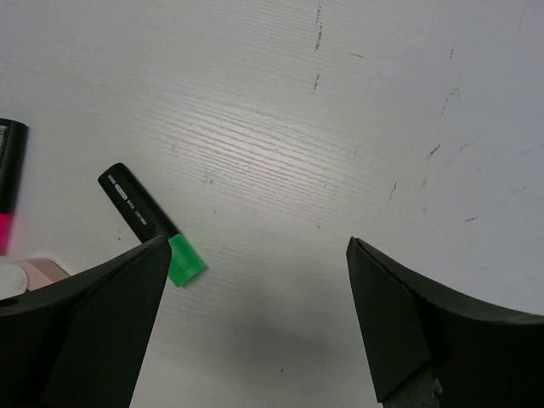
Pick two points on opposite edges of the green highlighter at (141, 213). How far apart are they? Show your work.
Physical size ≈ 10.6 cm
Edge pixels: (107, 169), (192, 277)
Size in pixels = sqrt((192 - 107)^2 + (277 - 169)^2) = 137 px
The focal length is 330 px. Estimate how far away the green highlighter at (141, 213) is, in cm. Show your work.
Depth = focal length * physical size / size in pixels = 330 * 10.6 / 137 = 25.5 cm
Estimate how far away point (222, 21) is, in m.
0.266
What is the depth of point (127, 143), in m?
0.265
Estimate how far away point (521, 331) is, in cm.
4.8
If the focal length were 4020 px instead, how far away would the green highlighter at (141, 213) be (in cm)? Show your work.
Depth = focal length * physical size / size in pixels = 4020 * 10.6 / 137 = 311.0 cm
